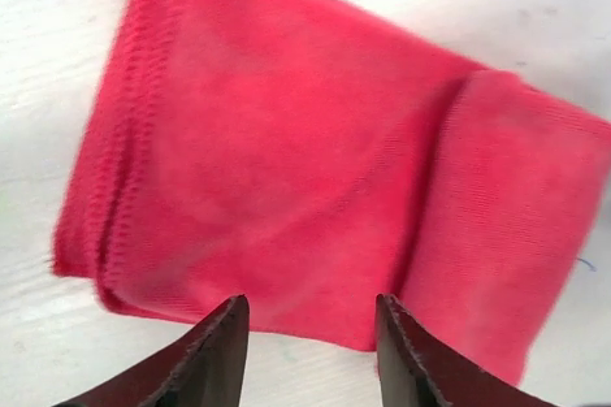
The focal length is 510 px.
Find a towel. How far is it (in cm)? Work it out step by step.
Position in the image: (285, 150)
Opposite edges: (95, 101), (563, 281)
Size in pixels = √((563 - 95)² + (281 - 101)²) = 501 px
True size ≈ 20.7 cm
Depth = focal length × true size / size in pixels = 510 × 20.7 / 501 = 21.1 cm
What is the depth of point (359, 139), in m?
0.207
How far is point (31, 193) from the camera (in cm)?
19.5
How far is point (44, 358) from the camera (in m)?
0.214
